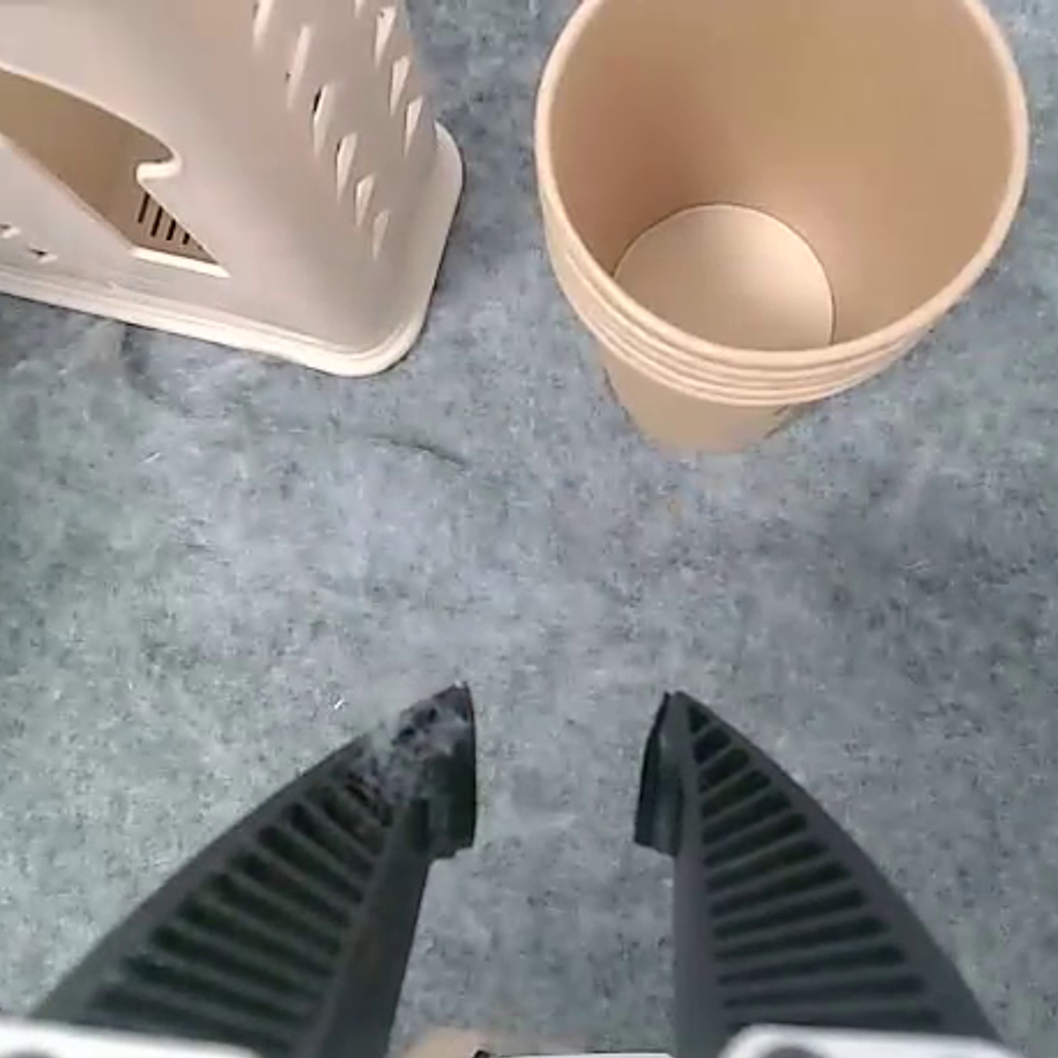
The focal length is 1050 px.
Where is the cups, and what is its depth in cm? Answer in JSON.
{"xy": [784, 209], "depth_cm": 25.4}
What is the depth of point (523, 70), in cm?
27.7
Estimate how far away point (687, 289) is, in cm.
26.3
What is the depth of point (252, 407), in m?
0.272
